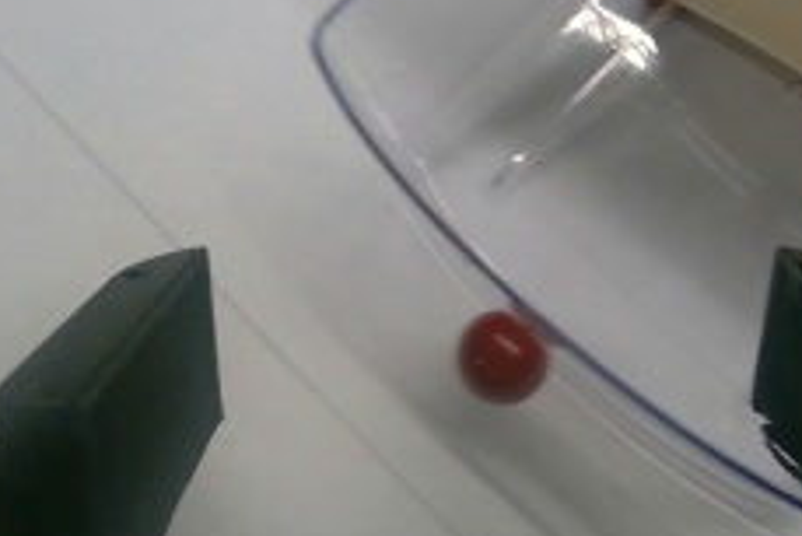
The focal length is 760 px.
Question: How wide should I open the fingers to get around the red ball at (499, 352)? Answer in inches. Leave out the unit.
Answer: 0.6

